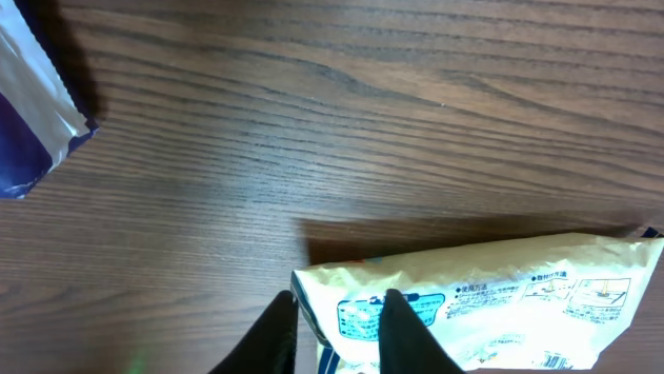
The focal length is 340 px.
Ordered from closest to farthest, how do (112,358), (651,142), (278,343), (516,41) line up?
(278,343), (516,41), (651,142), (112,358)

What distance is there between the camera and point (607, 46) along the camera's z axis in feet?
0.46

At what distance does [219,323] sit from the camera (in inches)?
9.61

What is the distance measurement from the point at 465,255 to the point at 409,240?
0.107 ft

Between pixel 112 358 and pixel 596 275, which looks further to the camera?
pixel 112 358

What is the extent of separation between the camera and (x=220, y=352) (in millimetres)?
267

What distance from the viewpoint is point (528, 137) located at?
0.545 ft

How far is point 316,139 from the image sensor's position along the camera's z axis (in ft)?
0.52

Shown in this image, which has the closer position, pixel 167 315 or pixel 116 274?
pixel 116 274

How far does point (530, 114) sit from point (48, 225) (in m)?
0.25

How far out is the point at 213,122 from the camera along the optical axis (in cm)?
14.9

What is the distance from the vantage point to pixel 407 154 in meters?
0.17

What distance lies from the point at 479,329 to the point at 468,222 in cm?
7.0

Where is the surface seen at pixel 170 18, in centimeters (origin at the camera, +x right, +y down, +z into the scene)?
(-5.8, -6.1, 12.3)

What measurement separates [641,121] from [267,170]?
0.604 feet

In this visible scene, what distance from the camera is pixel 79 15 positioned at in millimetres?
120

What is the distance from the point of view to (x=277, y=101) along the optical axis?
146mm

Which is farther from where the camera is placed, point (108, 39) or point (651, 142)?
point (651, 142)

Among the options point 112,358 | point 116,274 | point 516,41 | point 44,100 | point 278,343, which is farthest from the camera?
point 112,358

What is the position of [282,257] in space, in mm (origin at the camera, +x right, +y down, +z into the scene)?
(-30, 42, 206)

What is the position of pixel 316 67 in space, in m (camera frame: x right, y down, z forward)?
(-0.006, -0.048, 0.138)

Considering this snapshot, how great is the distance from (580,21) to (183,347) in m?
0.31

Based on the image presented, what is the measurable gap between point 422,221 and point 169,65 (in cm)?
14.8
